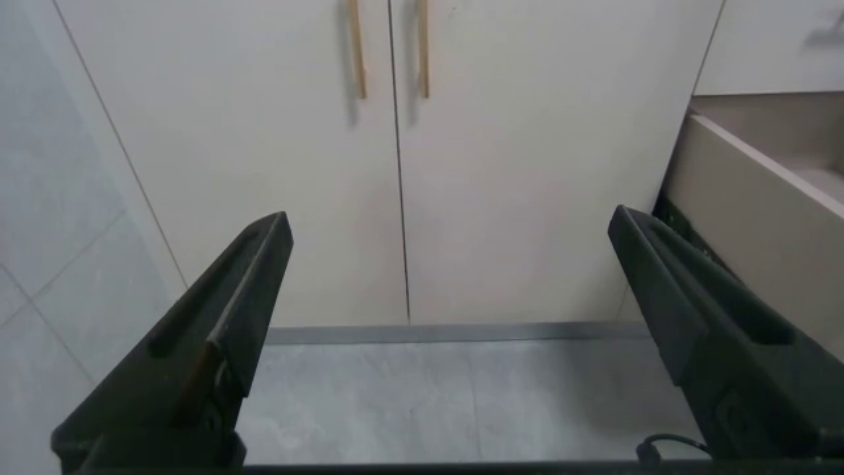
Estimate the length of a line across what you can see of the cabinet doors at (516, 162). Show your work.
Actual size ≈ 40.4 cm
Opposite edges: (401, 162), (666, 162)
Size in the image = 666 − 401 = 265 px
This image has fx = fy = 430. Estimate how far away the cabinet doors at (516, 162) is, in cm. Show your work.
Distance from the camera = focal length × actual size ÷ size in the image = 430 × 40.4 ÷ 265 = 65.6 cm
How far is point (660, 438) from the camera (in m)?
0.78
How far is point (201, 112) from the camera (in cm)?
59.1
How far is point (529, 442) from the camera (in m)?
0.78
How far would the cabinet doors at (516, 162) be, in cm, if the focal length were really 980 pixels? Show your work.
Distance from the camera = focal length × actual size ÷ size in the image = 980 × 40.4 ÷ 265 = 149.4 cm
